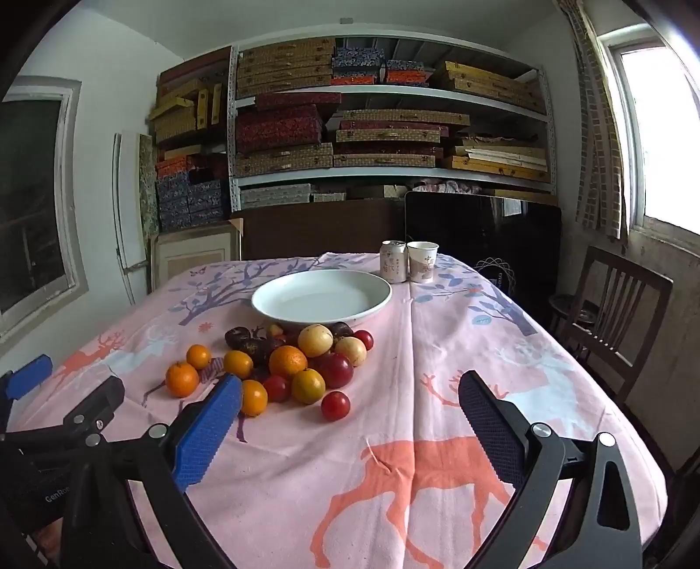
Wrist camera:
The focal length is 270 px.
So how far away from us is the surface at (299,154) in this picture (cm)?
121.6 centimetres
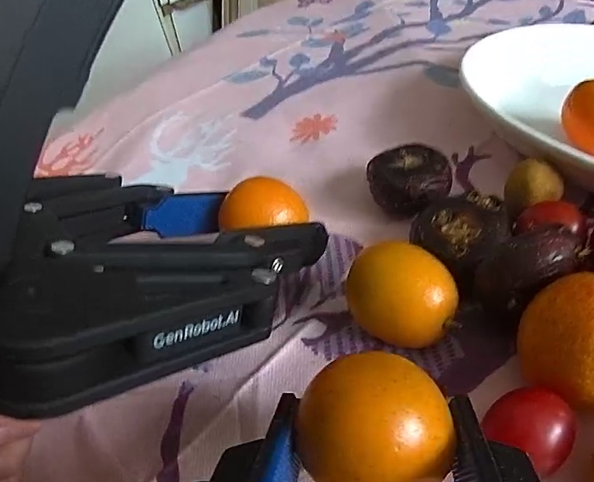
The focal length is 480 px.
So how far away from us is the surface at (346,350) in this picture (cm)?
17.5 centimetres
